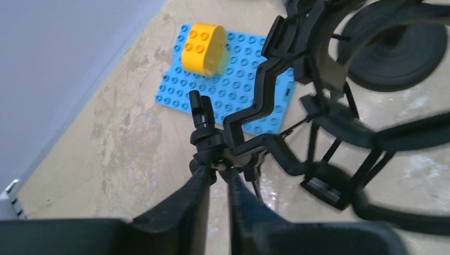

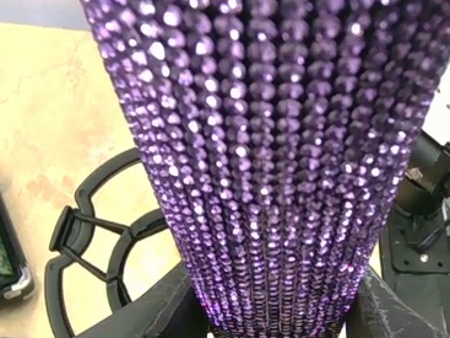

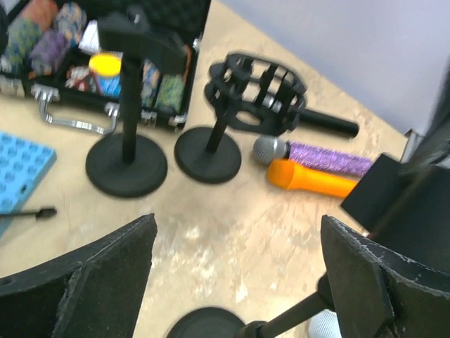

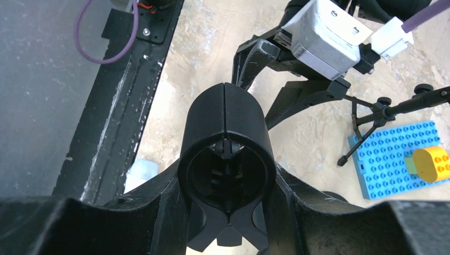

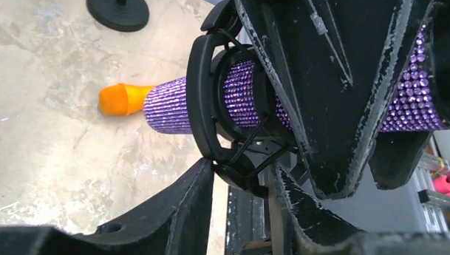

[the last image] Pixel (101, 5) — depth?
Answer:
around 0.580 m
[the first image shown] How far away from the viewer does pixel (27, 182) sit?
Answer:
around 0.478 m
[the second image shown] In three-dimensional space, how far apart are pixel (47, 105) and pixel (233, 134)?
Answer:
around 0.713 m
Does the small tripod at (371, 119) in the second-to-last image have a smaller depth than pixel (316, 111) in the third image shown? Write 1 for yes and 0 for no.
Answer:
1
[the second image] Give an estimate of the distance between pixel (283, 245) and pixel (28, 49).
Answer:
around 0.790 m
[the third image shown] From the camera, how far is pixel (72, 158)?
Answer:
around 0.439 m
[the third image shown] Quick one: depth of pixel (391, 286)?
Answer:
around 0.072 m
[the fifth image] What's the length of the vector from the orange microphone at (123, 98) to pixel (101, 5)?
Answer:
around 0.218 m
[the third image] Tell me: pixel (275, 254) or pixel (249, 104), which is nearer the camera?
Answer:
pixel (249, 104)
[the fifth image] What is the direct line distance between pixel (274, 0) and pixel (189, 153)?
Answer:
around 0.435 m
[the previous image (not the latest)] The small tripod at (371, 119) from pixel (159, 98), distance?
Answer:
around 0.400 m
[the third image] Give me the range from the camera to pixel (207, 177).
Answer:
around 0.465 m
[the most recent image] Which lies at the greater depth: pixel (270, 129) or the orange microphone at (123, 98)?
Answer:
the orange microphone at (123, 98)
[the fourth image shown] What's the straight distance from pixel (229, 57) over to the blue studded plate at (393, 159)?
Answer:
around 0.388 m
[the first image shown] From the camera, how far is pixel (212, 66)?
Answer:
around 0.306 m
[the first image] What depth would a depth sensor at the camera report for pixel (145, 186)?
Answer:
around 0.373 m
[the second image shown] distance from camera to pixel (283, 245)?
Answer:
around 0.079 m
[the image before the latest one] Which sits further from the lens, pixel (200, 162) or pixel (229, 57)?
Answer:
pixel (229, 57)
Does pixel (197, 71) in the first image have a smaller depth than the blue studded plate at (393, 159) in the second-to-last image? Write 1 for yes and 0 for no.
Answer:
1
